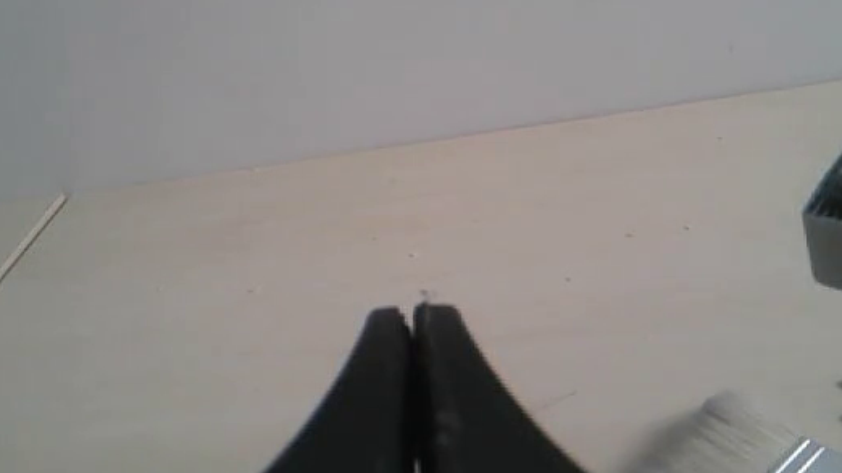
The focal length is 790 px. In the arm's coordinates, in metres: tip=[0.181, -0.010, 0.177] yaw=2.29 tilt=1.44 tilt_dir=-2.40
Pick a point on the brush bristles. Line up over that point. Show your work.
Brush bristles: pixel (704, 456)
Spot straight below the gripper: below the image
Offset right in the image ≈ 0.105 m
Offset up in the image ≈ 0.156 m
Image right, in the arm's axes = (cos(yaw), sin(yaw)) = (cos(2.29), sin(2.29)) = (-0.659, 0.752)
Image up, in the arm's axes = (-sin(yaw), cos(yaw)) = (-0.752, -0.659)
Move = offset right × image right + offset up × image up = 0.105 × (-0.659, 0.752) + 0.156 × (-0.752, -0.659) = (-0.187, -0.024) m
Target = tip + move = (0.181, -0.010) + (-0.187, -0.024) = (-0.006, -0.034) m
Distance to move = √((-0.187)² + (-0.024)²) = 0.189 m
Lined up already (within 0.02 m)? 0.189 ≥ 0.02, so no
